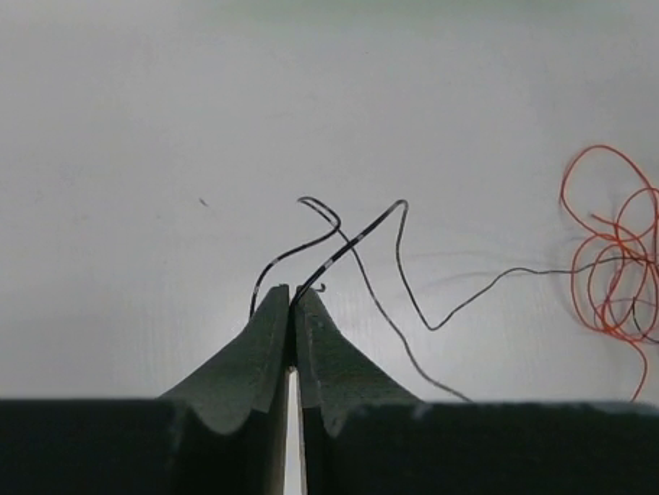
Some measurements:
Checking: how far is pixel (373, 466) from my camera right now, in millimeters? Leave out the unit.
31
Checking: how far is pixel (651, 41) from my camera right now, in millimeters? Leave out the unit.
535
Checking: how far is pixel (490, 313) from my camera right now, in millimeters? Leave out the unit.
446
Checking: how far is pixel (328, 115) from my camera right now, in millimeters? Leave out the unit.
447
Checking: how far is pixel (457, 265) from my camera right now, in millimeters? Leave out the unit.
447
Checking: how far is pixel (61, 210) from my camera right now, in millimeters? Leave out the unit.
387
